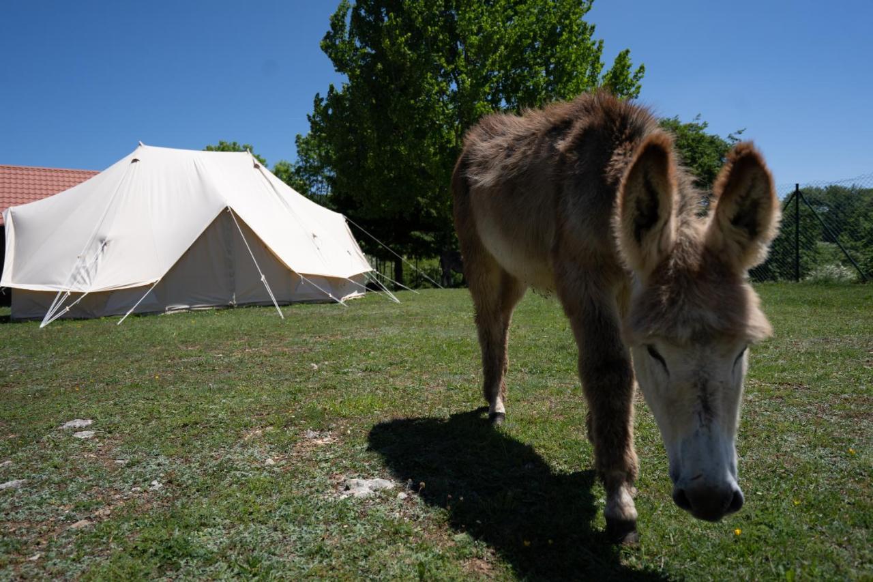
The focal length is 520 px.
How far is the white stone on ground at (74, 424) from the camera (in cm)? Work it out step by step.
Opposite edges: (61, 426), (91, 424)
Real size ≈ 24.7 cm
Size in pixels = √((91 − 61)² + (426 − 424)²) = 30 px
Distance = focal length × real size ÷ size in pixels = 520 × 24.7 ÷ 30 = 428.1 cm
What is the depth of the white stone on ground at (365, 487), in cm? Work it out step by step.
Opposite edges: (343, 488), (394, 487)
Real size ≈ 30.2 cm
Size in pixels = √((394 − 343)² + (488 − 487)²) = 51 px
Distance = focal length × real size ÷ size in pixels = 520 × 30.2 ÷ 51 = 307.9 cm
